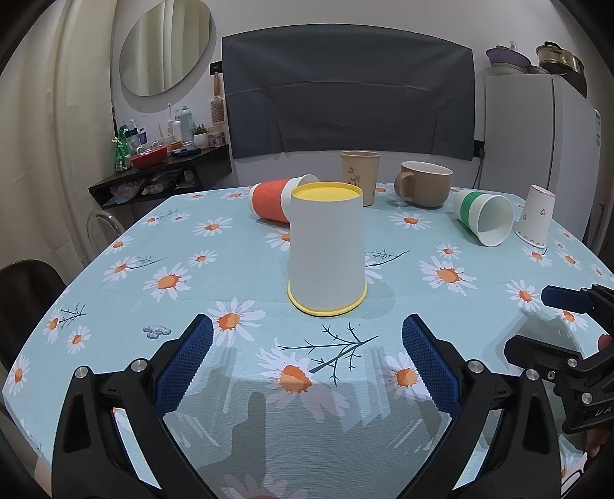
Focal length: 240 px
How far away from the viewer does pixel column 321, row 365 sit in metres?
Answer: Close to 0.144 m.
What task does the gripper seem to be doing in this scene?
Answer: It seems to be reaching toward an upside-down cup on the table to pick it up.
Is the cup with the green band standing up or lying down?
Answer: The cup with the green band is lying on its side.
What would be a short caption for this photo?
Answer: Robot gripper facing cups on a floral tablecloth
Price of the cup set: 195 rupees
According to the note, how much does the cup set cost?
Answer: 195 rupees
